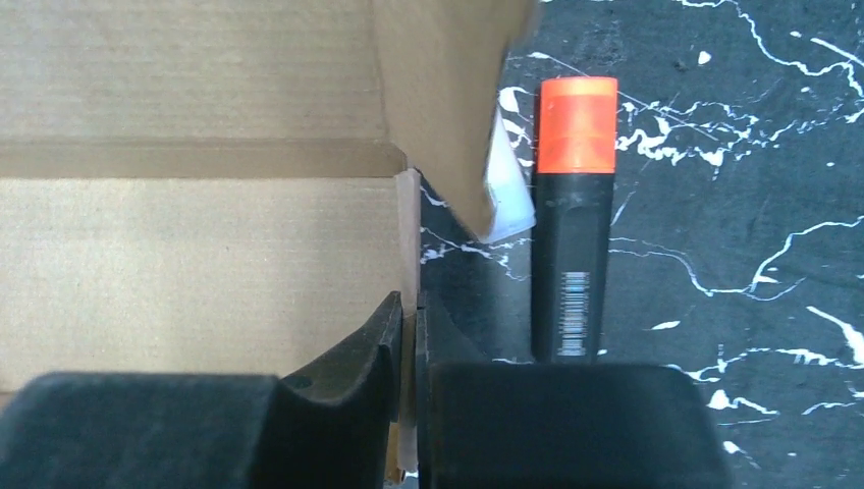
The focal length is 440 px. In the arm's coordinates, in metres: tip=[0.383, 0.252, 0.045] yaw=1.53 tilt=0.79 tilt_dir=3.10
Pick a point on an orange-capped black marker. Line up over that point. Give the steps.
Orange-capped black marker: pixel (574, 180)
Where the gripper would land: (412, 289)
Gap right in the image ≈ 0.056 m
Gap up in the image ≈ 0.040 m
Image right, in the arm's axes = (cos(yaw), sin(yaw)) = (cos(1.53), sin(1.53)) = (0.041, 0.999)
Image up, in the arm's axes = (-sin(yaw), cos(yaw)) = (-0.999, 0.041)
Move = gap right · image right + gap up · image up = 0.056 · (0.041, 0.999) + 0.040 · (-0.999, 0.041) = (-0.038, 0.058) m
Target = tip + move = (0.383, 0.252) + (-0.038, 0.058) = (0.345, 0.310) m
Distance to move = √((-0.038)² + 0.058²) = 0.069 m
Lined up before the move (within 0.02 m)? 0.069 ≥ 0.02, so no
